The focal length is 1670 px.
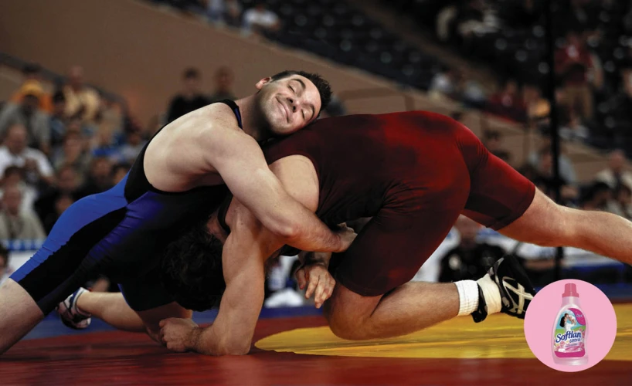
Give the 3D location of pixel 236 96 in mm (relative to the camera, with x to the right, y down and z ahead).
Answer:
(-871, -1058, 18328)

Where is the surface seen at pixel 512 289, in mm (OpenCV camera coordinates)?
(630, 308, 5336)

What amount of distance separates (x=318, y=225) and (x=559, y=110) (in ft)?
42.8

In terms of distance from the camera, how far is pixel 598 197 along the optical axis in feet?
38.9

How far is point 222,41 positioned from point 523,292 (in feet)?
46.7

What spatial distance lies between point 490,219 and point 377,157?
753mm

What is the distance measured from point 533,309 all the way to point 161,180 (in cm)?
187

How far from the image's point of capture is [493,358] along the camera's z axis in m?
4.39

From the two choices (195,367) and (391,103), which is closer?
(195,367)

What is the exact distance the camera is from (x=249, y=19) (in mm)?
19594

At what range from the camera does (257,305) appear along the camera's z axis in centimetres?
500

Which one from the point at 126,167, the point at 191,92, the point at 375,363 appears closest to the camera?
the point at 375,363

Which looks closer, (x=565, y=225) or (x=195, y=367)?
(x=195, y=367)

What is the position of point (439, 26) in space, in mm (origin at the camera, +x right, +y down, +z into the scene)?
(1771, -2392, 23937)

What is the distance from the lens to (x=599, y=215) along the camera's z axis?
5.49 m

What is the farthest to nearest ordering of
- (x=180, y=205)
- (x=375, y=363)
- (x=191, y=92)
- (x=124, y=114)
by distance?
(x=124, y=114)
(x=191, y=92)
(x=180, y=205)
(x=375, y=363)

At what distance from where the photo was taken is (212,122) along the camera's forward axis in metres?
5.04

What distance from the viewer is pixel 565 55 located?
19.2 metres

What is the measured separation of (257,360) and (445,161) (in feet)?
2.82

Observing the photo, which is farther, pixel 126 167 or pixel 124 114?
pixel 124 114

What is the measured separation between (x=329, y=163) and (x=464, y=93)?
14961 millimetres

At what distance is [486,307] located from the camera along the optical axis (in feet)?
17.6

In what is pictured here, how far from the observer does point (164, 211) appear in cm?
536
